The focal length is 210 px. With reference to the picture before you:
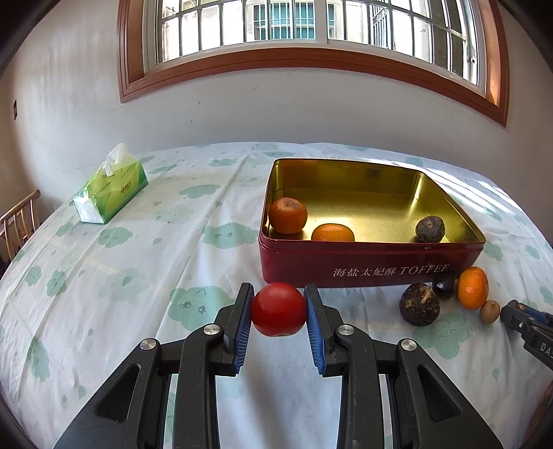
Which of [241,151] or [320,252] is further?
[241,151]

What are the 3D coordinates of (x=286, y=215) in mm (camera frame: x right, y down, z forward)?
(9, -19, 214)

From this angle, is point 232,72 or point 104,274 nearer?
point 104,274

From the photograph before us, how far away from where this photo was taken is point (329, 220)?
252 millimetres

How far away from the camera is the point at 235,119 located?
23.66 inches

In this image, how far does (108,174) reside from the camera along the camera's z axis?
26.6 cm

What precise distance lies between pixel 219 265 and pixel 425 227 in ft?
0.765

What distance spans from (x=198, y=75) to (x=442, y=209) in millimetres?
727

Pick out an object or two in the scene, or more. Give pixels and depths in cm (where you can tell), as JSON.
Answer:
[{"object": "green tissue pack", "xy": [110, 188], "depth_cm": 26.5}, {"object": "red toffee tin", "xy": [373, 272], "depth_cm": 16.3}, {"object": "round red fruit", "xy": [278, 305], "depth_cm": 10.2}, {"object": "dark wrinkled fruit", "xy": [429, 228], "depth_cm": 20.2}, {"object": "wooden chair", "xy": [19, 221]}]

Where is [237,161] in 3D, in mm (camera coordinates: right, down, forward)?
(-84, -150, 417)

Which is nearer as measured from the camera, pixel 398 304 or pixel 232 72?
pixel 398 304

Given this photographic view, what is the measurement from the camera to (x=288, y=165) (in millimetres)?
287

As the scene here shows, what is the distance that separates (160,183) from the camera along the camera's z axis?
1.181 feet

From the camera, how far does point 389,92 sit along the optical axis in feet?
1.540

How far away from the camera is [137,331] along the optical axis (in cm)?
13.7

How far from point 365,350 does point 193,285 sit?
15.8 centimetres

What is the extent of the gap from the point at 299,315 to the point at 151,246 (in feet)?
0.658

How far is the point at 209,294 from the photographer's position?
172 millimetres
